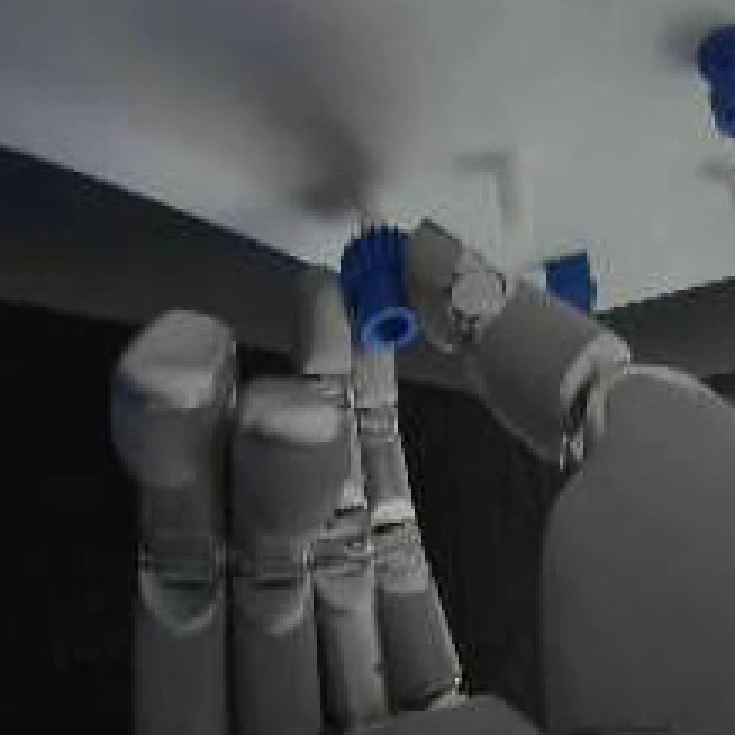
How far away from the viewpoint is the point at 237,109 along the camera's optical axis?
0.314ft

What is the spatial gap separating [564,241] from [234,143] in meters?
0.119

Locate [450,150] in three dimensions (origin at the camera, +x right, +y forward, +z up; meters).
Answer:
(0.020, 0.114, 0.046)

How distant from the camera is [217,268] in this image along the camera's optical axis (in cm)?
17.2

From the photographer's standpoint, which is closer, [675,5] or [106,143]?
[675,5]

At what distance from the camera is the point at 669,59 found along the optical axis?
3.07 inches

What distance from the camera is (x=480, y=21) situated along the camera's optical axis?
0.255 ft

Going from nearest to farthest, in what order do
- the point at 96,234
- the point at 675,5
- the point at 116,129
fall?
the point at 675,5 < the point at 116,129 < the point at 96,234

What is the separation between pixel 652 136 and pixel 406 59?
0.069 metres

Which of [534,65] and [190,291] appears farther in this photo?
[190,291]

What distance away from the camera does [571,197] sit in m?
0.133

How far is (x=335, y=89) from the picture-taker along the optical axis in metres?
0.093

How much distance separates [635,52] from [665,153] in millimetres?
40

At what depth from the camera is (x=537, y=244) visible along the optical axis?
16.2 centimetres

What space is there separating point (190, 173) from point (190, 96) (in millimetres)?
25

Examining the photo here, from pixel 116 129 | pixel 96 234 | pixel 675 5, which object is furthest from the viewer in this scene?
pixel 96 234

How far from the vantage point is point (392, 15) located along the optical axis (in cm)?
7.7

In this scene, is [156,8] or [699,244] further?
[699,244]

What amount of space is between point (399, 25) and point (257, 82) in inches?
1.19

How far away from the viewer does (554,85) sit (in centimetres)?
9.1

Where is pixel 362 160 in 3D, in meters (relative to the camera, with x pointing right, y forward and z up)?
(-0.002, 0.116, 0.043)

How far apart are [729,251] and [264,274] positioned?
201 millimetres

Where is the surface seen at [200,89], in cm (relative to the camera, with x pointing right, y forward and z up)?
(-3.6, 8.9, 4.7)
